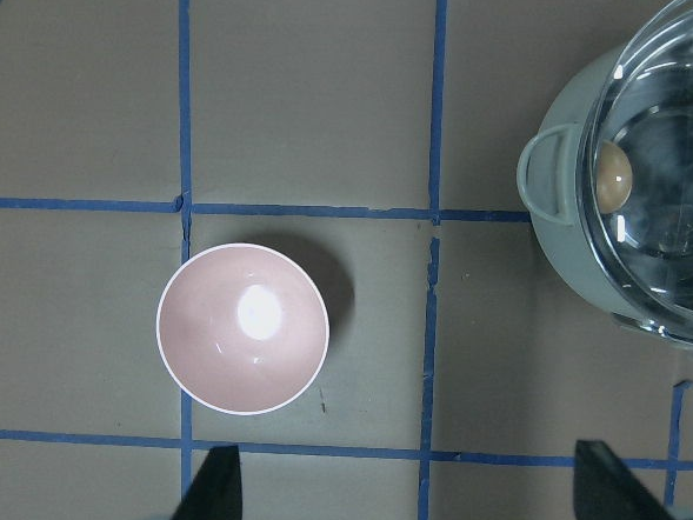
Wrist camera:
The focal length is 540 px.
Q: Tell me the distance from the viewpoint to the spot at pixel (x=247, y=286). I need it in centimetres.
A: I'd estimate 52.8 cm.
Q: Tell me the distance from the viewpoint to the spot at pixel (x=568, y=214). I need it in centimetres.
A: I'd estimate 38.2 cm.
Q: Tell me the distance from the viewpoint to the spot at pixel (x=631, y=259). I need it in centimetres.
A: I'd estimate 45.9 cm.
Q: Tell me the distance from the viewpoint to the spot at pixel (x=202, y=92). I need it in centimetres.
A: I'd estimate 51.9 cm.
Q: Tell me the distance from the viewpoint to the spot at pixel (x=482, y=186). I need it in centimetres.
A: I'd estimate 50.7 cm.
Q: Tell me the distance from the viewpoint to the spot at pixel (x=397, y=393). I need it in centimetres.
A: I'd estimate 53.3 cm.
